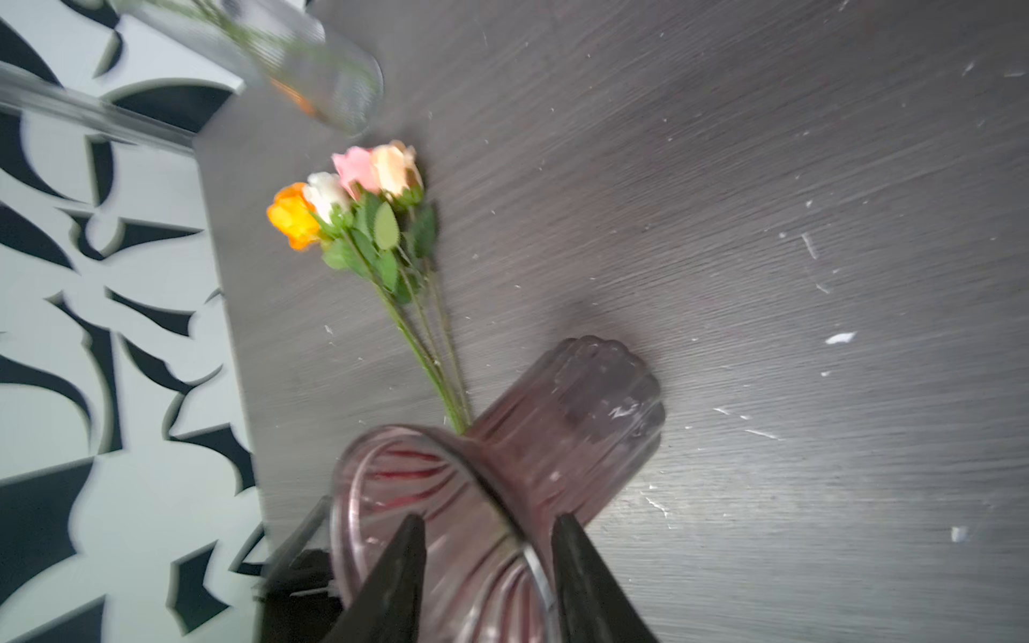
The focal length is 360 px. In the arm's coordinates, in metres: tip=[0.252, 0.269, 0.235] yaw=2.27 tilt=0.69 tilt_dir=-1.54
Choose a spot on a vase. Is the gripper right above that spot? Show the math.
Vase: at (262, 38)
Spot straight below the gripper: (644, 378)
Offset right in the picture ≈ -0.294 m
Offset up in the picture ≈ 0.272 m
Picture right, in the arm's axes = (cos(yaw), sin(yaw)) = (cos(2.27), sin(2.27)) = (-0.644, 0.765)
Picture up, in the arm's axes = (-sin(yaw), cos(yaw)) = (-0.765, -0.644)
Move = offset right × picture right + offset up × picture up = -0.294 × (-0.644, 0.765) + 0.272 × (-0.765, -0.644) = (-0.019, -0.400) m
New position = tip + move = (0.252, 0.269) + (-0.019, -0.400) = (0.233, -0.131) m
Length of the move = √((-0.019)² + (-0.400)²) = 0.400 m
Lined up (within 0.02 m)? 0.400 ≥ 0.02, so no
